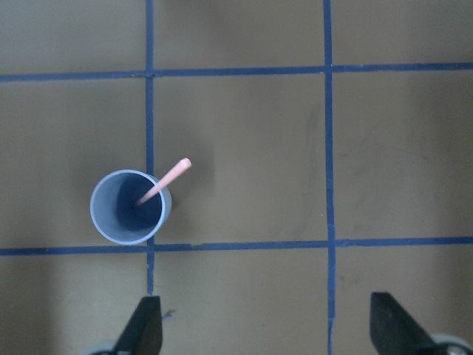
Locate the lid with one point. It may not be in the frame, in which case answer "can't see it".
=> can't see it
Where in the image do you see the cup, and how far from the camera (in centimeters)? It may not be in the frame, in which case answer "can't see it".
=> column 131, row 209, 47 cm
